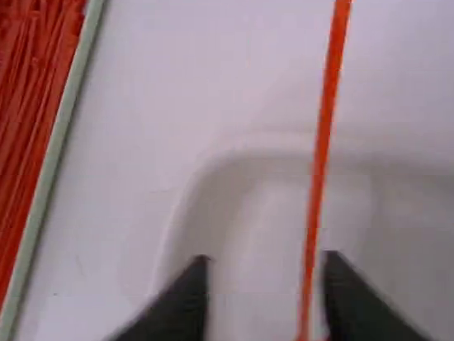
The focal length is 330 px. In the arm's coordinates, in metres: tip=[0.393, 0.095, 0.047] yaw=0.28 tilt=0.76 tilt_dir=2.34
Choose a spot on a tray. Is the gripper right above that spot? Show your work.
Tray: pixel (62, 107)
Spot straight below the gripper: (331, 247)
Error right in the image ≈ -0.209 m
Error up in the image ≈ 0.103 m
Image right, in the arm's axes = (cos(yaw), sin(yaw)) = (cos(0.28), sin(0.28)) = (0.961, 0.276)
Image up, in the arm's axes = (-sin(yaw), cos(yaw)) = (-0.276, 0.961)
Move = error right × image right + error up × image up = -0.209 × (0.961, 0.276) + 0.103 × (-0.276, 0.961) = (-0.229, 0.041) m
Goal = tip + move = (0.393, 0.095) + (-0.229, 0.041) = (0.164, 0.136) m
Length of the move = √((-0.229)² + 0.041²) = 0.233 m
Lined up (within 0.02 m)? 0.233 ≥ 0.02, so no
